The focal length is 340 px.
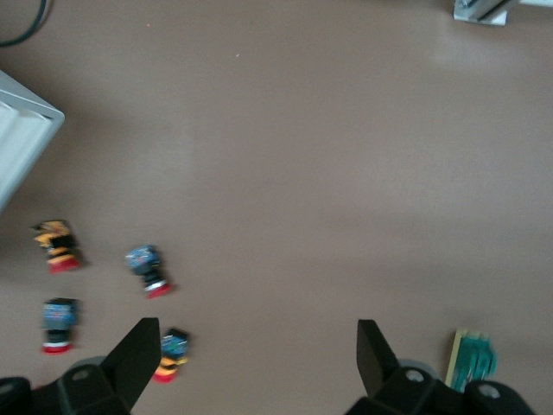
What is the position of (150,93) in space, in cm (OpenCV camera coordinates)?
(-19.3, -17.6, 50.0)

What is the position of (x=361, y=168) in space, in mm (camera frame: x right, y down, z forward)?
(128, -67, 520)

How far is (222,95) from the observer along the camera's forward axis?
50.4 cm

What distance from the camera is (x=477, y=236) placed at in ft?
1.760

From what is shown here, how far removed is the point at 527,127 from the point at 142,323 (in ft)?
2.031

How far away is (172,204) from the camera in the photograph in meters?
0.514

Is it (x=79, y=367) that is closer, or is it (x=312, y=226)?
(x=79, y=367)

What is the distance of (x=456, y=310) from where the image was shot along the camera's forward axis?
0.544m

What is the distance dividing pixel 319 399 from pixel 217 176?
39.6 cm

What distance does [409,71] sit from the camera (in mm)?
511

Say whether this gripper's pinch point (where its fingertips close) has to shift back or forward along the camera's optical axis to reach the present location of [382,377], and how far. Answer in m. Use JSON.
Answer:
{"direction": "back", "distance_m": 0.050}

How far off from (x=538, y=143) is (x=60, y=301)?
2.578 ft

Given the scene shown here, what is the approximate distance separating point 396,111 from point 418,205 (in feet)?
0.496

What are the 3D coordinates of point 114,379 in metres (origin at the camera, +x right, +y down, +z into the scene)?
(-0.055, 0.057, 0.112)

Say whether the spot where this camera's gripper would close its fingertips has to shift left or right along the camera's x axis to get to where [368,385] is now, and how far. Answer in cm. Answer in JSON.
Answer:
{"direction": "right", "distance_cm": 4.6}

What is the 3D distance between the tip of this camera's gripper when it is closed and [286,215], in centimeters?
36.2

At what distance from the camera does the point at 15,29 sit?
0.486 metres

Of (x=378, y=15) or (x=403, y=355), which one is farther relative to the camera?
(x=403, y=355)

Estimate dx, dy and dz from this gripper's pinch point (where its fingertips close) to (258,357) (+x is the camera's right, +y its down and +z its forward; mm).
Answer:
(-23, 173, 373)

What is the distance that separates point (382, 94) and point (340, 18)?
0.130 metres

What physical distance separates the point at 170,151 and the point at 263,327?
0.310m

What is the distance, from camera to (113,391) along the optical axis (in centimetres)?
9.8

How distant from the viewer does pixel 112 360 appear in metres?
0.115

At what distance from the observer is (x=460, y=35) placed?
1.670ft

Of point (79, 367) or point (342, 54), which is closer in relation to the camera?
point (79, 367)
